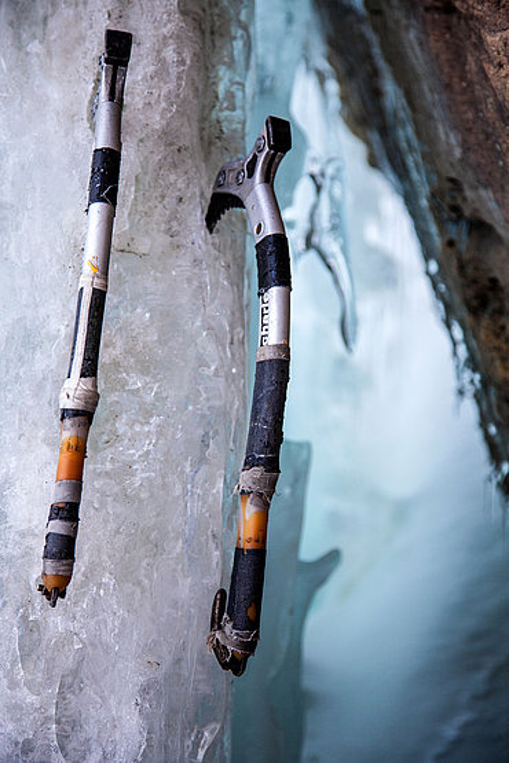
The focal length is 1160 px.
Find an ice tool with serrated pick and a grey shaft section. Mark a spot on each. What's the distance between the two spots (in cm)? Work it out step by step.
Ice tool with serrated pick: pixel (88, 322), depth ≈ 95.5 cm
Grey shaft section: pixel (98, 245), depth ≈ 96.9 cm
Difference in the image plane ≈ 6.5 cm
Depth difference = 96.9 - 95.5 = 1.4 cm
Total distance = √(difference in the image plane² + depth difference²) = √(6.5² + 1.4²) = 6.6 cm
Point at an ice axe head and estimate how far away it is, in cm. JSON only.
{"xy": [253, 182], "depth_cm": 101.6}
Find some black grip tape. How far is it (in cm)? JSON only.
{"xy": [267, 414], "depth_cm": 95.9}
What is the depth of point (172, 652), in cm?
99.6
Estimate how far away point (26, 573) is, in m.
0.99
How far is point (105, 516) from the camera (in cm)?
99.5
